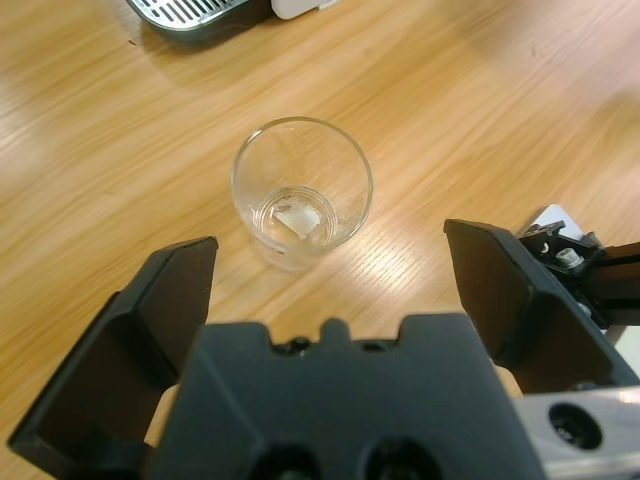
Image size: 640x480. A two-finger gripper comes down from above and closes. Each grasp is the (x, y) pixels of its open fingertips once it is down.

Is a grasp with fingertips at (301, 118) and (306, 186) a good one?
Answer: Yes

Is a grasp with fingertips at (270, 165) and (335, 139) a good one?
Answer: No

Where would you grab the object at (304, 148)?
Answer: [[291, 115], [304, 189]]

